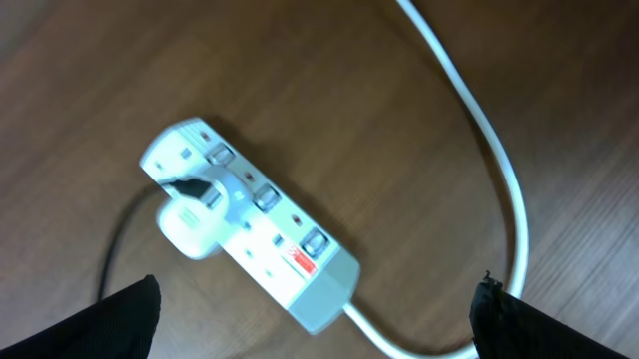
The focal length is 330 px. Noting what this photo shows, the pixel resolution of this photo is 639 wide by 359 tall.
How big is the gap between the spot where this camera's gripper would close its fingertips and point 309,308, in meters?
0.166

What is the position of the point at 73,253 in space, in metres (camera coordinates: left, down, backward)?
(0.226, 0.070, -0.298)

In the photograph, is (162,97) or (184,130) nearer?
(184,130)

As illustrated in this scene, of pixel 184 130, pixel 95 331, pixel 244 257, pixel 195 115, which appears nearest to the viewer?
pixel 95 331

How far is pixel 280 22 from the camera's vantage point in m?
0.316

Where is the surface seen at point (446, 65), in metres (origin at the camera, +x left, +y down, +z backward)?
(-0.115, -0.100, -0.283)

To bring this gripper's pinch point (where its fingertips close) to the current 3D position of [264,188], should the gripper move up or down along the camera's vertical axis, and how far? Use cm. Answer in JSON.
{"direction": "up", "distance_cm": 2.6}

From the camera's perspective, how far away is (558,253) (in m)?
0.259

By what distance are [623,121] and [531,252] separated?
13.8 cm

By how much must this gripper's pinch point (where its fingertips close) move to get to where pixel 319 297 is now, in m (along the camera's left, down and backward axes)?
(-0.003, 0.057, -0.154)

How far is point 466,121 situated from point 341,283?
0.177 meters

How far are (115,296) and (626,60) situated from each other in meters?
0.398

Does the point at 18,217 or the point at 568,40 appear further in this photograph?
the point at 18,217

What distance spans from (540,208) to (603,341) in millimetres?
108

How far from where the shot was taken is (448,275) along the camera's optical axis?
0.265 metres

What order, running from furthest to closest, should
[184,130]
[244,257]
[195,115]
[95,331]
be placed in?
1. [195,115]
2. [184,130]
3. [244,257]
4. [95,331]

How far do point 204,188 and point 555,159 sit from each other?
28.6 cm

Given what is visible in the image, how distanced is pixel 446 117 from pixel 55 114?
38.0 centimetres

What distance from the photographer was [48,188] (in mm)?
311

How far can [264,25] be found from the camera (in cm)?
31.7

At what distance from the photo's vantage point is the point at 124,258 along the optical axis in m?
0.293

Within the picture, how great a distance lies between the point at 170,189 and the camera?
10.77 inches

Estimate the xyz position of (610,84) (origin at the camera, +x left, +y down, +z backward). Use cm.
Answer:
(-25.4, -8.2, -27.6)

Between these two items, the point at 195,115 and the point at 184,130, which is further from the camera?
the point at 195,115

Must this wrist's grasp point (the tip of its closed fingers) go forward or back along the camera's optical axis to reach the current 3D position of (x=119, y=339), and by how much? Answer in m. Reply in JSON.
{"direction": "back", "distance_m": 0.018}

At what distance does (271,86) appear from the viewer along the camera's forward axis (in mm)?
306

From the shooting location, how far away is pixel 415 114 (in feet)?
0.946
